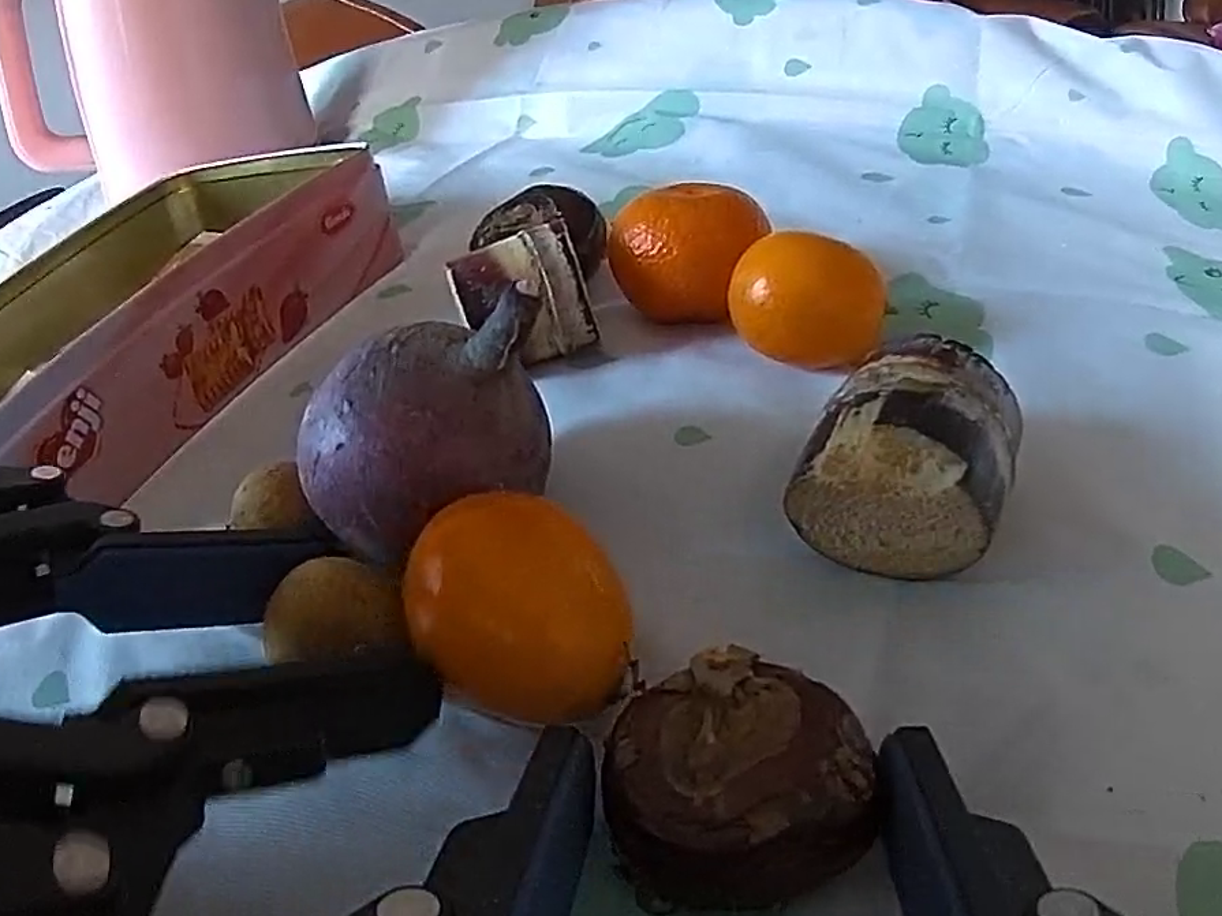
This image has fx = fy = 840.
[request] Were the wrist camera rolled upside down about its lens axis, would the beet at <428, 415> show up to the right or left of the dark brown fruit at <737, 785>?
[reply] Right
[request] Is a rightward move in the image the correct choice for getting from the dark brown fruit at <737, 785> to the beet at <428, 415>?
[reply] No
